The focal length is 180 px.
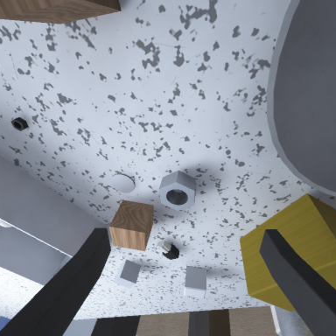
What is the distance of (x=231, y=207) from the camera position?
0.594ft

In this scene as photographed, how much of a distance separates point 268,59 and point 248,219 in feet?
0.49

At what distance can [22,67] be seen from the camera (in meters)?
0.14

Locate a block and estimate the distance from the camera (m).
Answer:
(319, 248), 0.124 m

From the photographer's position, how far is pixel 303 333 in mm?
159

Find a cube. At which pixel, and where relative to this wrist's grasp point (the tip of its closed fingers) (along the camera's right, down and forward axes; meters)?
(132, 225), offset (-0.047, 0.006, 0.054)

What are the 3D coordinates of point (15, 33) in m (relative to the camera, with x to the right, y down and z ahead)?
(-0.099, -0.087, 0.123)

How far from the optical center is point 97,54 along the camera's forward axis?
12.1 centimetres

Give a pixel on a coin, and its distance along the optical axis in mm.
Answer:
[122, 183], 185 mm

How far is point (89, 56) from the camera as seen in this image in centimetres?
12.2

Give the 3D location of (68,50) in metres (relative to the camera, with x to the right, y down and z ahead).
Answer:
(-0.065, -0.078, 0.123)

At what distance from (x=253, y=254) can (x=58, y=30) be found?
0.802 feet

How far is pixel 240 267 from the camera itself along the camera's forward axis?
9.77 inches

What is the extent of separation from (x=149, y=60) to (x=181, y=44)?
2.3cm

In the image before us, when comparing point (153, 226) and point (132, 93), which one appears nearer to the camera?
point (132, 93)

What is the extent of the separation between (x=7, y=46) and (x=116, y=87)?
0.251 feet

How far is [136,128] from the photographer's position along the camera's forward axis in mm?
147

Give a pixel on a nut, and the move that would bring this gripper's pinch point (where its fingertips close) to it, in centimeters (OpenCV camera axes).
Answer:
(174, 196), offset (-0.6, -2.3, 5.2)

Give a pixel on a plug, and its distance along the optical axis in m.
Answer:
[168, 250], 0.235 m

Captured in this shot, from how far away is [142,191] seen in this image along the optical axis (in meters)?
0.19
